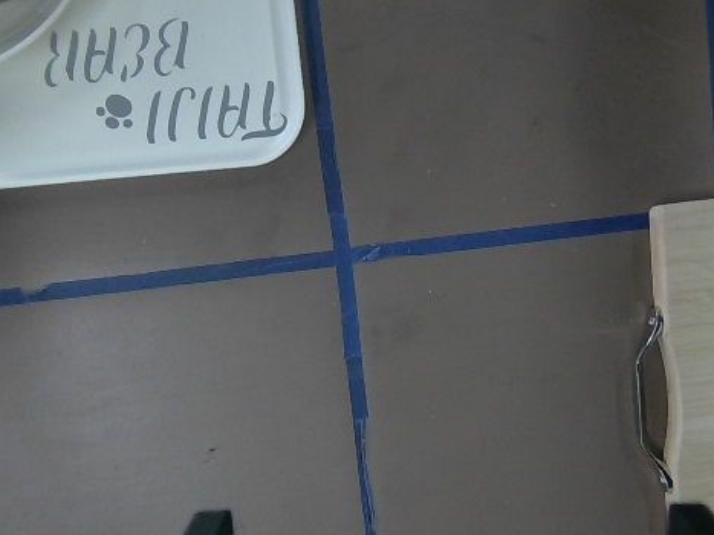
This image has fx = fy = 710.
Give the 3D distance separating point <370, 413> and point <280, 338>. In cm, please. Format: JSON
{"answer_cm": 7.2}
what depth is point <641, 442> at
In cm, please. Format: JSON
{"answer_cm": 43.9}
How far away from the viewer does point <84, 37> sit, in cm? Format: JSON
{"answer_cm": 40.9}
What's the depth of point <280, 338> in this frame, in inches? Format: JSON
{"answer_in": 17.1}
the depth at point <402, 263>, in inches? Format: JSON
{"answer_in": 16.8}
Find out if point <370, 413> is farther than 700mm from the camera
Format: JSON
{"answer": false}
